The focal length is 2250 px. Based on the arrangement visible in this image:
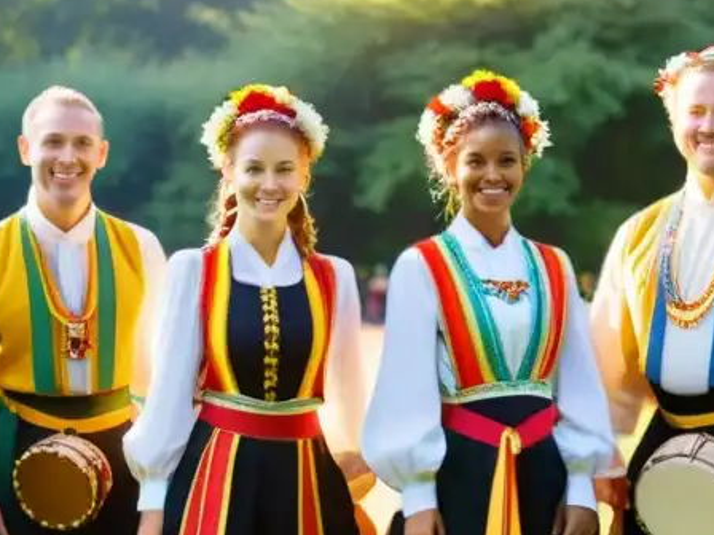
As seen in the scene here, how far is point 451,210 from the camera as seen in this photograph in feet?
16.6

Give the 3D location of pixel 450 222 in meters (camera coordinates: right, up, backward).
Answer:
(0.21, 0.10, -5.03)

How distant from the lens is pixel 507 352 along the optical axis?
471cm

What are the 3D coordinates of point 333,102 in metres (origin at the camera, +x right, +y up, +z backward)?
(-0.24, 1.70, -23.31)

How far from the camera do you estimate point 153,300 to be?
5.12 m

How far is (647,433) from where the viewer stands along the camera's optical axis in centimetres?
485

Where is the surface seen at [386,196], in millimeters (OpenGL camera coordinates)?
(296, 709, -22592)

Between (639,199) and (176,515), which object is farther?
(639,199)

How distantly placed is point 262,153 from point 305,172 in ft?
0.45

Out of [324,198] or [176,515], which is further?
[324,198]

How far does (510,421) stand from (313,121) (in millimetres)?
791

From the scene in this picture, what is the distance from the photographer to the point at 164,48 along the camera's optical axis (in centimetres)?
3305

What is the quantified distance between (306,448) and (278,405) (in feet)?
0.37

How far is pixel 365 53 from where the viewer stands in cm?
2314

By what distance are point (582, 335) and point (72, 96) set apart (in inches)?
50.0

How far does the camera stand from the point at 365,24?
23010 mm

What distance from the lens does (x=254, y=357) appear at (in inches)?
186

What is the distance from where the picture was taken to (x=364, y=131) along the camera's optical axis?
23.3 metres

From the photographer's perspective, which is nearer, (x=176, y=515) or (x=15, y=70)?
(x=176, y=515)

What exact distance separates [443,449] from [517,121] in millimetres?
741

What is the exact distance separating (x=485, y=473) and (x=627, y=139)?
61.4 ft
